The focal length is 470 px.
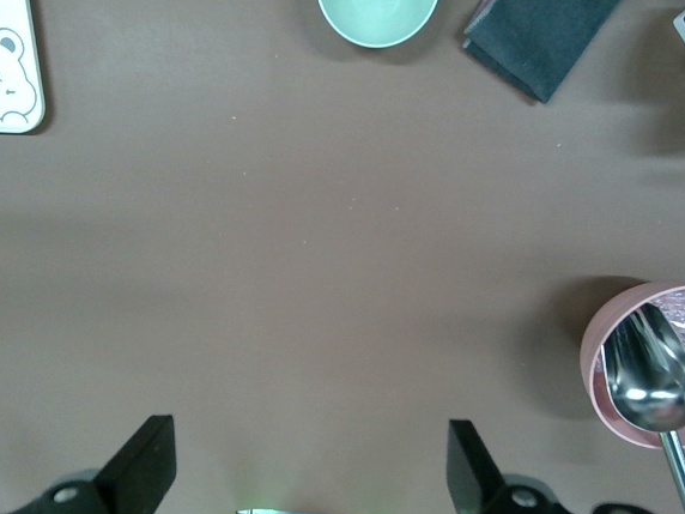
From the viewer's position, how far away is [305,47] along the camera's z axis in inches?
19.87

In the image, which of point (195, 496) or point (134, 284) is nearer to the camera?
point (134, 284)

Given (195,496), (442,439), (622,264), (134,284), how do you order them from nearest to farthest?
(622,264) → (134,284) → (442,439) → (195,496)

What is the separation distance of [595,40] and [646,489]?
59.4 centimetres

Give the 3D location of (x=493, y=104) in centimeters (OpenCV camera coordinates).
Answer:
(16.8, -16.9, 51.2)

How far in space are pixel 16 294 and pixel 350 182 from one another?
18.05 inches

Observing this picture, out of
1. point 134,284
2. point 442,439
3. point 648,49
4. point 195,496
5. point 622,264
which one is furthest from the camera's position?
point 195,496

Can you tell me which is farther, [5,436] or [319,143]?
[5,436]

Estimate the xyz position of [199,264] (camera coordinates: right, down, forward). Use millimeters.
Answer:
(-178, 9, 578)

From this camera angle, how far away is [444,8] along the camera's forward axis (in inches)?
19.23

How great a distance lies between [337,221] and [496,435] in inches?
14.35

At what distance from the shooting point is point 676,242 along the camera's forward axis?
0.542 metres

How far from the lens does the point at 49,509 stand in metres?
0.100

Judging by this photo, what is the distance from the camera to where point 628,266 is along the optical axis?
21.76 inches

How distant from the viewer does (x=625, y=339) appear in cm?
52.2

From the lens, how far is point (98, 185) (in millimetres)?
556

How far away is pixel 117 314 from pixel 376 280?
0.338 meters

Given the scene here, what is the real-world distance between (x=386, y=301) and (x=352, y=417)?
17.4 centimetres

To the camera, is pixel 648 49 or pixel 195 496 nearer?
pixel 648 49

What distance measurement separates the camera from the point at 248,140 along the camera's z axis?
1.753ft

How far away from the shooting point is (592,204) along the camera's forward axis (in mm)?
535

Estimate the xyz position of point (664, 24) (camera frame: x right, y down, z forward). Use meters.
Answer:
(0.338, -0.244, 0.483)

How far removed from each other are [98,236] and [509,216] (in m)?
0.500
